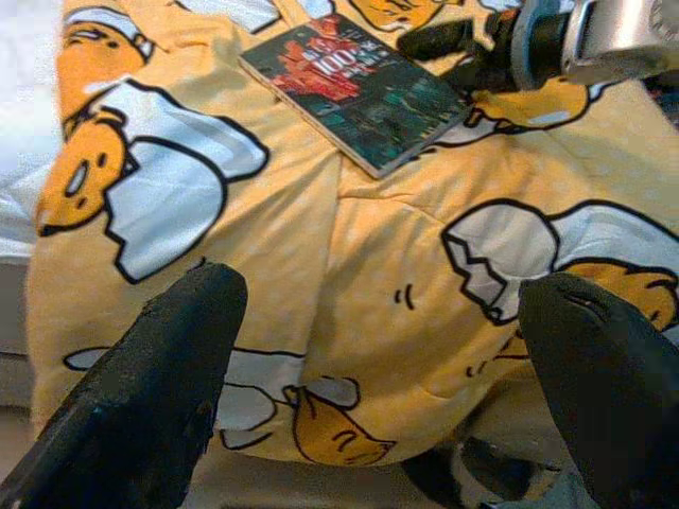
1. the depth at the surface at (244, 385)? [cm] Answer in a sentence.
Looking through the camera, the surface at (244, 385) is about 46.5 centimetres away.
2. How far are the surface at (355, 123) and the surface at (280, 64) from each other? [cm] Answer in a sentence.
The straight-line distance between the surface at (355, 123) and the surface at (280, 64) is 10.9 centimetres.
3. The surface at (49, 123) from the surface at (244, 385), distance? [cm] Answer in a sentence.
In the real scene, the surface at (49, 123) and the surface at (244, 385) are separated by 32.3 centimetres, point to point.
